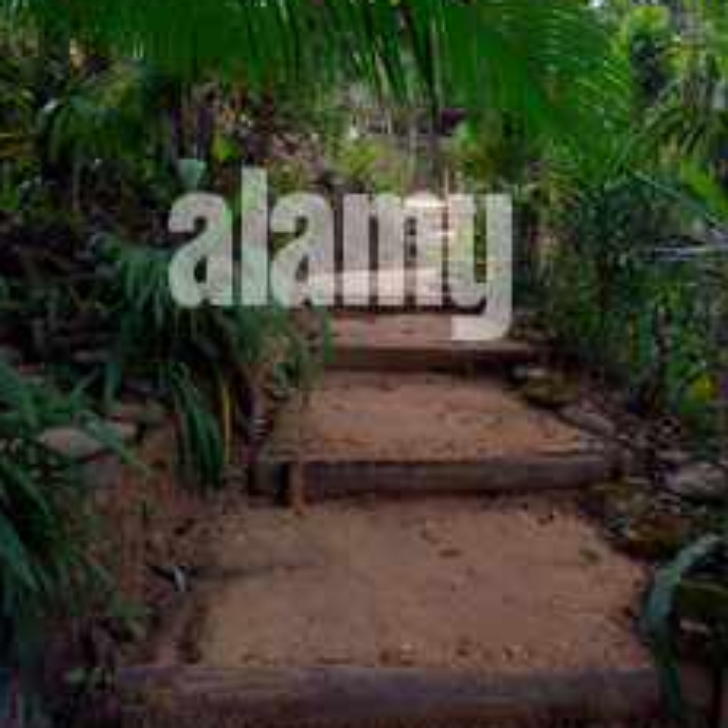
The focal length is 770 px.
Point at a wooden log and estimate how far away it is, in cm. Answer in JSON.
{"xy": [379, 697], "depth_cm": 184.1}
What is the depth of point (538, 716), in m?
1.87
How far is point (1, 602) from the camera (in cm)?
176.2
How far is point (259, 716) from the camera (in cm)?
182.5
